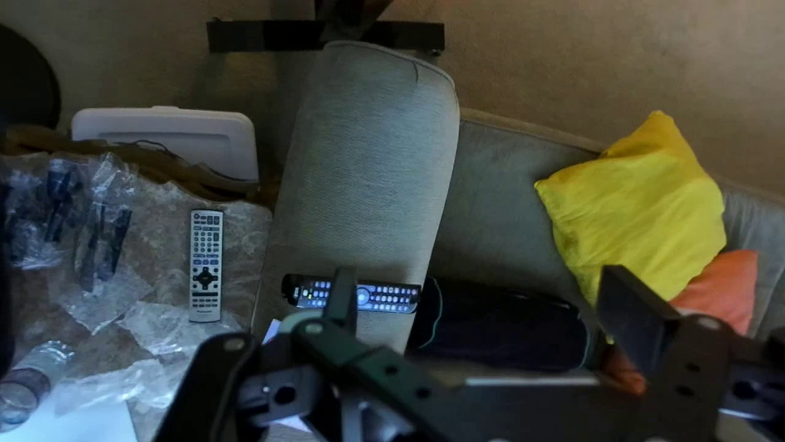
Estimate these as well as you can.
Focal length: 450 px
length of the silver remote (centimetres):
19.3
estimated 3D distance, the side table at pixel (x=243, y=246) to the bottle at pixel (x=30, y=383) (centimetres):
34.7
